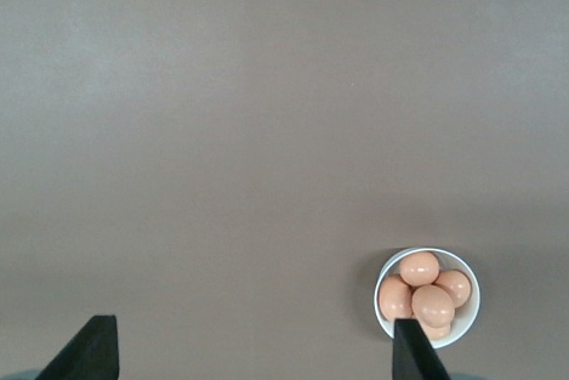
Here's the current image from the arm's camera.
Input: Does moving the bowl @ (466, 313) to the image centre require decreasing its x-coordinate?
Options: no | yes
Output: yes
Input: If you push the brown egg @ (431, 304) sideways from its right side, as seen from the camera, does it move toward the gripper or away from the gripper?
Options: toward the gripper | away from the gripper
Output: toward the gripper
